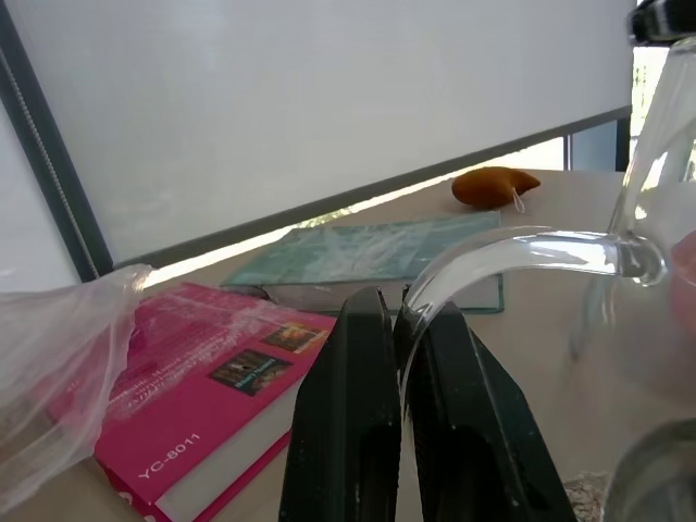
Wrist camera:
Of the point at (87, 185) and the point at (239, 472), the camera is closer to the point at (239, 472).
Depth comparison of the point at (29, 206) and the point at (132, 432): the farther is the point at (29, 206).
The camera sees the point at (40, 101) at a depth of 58.0 cm.
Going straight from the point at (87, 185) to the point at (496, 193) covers 58.1 cm.
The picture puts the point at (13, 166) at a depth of 58.5 cm.
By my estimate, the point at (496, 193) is 56.0 cm from the camera.
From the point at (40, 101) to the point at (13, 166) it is 9.8 cm.
